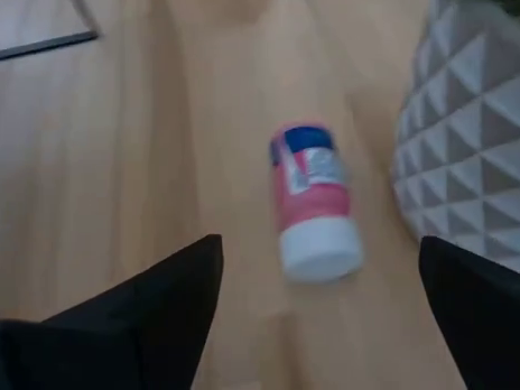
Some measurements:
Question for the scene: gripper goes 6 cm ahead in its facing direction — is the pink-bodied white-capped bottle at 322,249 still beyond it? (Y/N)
N

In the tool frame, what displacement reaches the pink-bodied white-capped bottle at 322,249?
right: 0.1 cm; down: 2.3 cm; forward: 4.6 cm

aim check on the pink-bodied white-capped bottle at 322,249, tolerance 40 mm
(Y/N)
Y

